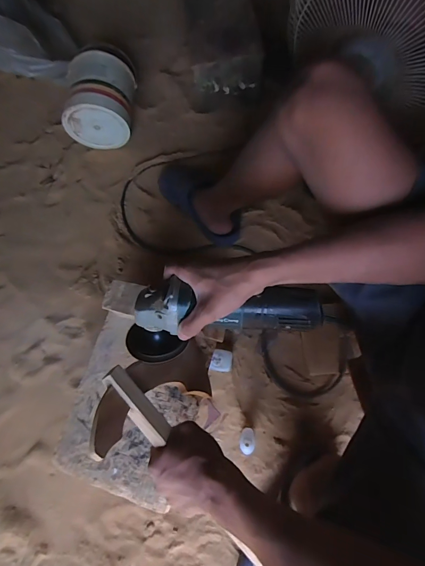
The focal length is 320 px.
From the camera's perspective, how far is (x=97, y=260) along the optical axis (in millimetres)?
827

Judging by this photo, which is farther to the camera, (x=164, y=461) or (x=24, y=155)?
(x=24, y=155)

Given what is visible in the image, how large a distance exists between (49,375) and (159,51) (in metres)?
1.069

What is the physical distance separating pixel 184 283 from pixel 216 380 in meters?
0.349

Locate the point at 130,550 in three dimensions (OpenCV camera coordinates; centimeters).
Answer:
(-14.9, 48.4, 62.5)

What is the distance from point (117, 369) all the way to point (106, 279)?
0.412 meters

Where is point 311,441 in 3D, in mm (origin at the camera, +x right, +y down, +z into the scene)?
(195, 307, 659)

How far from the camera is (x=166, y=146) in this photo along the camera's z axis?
0.944 m

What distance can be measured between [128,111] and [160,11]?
1.958 ft

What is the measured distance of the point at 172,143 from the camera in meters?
0.942

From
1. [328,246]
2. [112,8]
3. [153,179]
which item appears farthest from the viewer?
[112,8]

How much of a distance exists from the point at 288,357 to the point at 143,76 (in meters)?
0.921

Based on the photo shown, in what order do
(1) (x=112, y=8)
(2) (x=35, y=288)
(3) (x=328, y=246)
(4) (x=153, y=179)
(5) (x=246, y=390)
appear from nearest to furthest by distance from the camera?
(3) (x=328, y=246)
(5) (x=246, y=390)
(2) (x=35, y=288)
(4) (x=153, y=179)
(1) (x=112, y=8)

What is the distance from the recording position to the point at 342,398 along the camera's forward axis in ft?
2.238

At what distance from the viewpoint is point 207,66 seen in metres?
0.808

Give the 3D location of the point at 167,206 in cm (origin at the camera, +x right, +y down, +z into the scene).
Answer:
(-12.1, -20.9, 86.3)

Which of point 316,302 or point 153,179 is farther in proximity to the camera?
point 153,179

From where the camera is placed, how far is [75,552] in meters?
0.631

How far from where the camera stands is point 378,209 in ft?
1.249

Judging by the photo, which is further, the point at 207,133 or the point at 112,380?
the point at 207,133

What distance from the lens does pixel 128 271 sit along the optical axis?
815 millimetres

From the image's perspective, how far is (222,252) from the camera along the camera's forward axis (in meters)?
0.806

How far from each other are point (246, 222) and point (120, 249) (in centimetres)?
33.4
